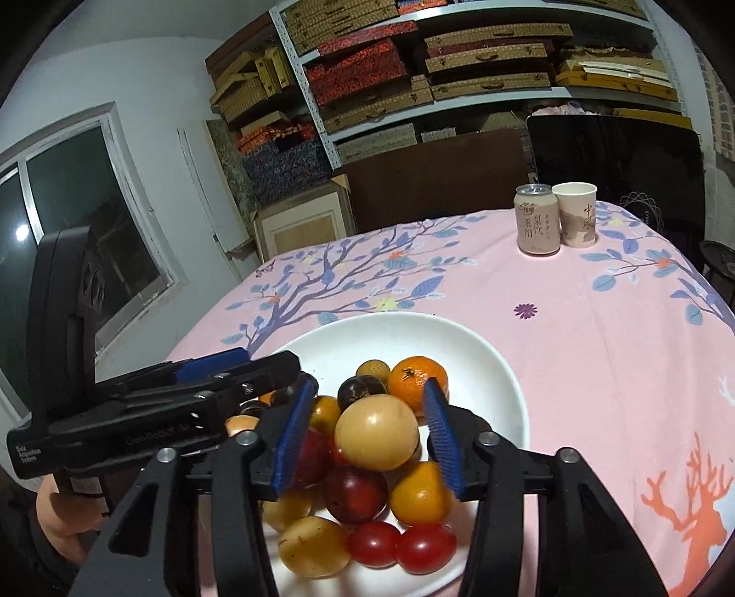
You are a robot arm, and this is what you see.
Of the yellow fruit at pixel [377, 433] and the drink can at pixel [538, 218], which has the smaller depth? yellow fruit
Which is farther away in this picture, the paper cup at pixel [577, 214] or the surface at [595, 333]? paper cup at pixel [577, 214]
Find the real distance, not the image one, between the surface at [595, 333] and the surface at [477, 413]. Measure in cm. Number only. 14.4
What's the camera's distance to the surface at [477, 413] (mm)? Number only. 183
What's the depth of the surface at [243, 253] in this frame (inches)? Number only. 61.6
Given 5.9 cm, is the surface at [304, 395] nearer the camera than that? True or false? false
